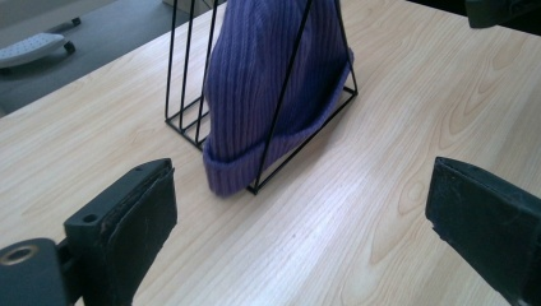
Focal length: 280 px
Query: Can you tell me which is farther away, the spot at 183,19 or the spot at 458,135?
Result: spot at 183,19
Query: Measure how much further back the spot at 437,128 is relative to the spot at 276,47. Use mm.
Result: 113
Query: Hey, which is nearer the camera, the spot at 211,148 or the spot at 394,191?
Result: spot at 211,148
